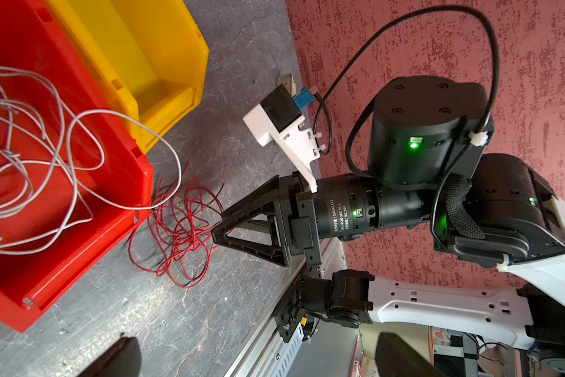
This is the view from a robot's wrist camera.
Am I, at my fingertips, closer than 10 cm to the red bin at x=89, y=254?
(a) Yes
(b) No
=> (b)
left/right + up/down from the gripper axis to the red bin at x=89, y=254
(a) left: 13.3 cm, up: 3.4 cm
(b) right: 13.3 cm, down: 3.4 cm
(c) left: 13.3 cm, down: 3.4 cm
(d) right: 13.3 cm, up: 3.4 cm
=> (c)
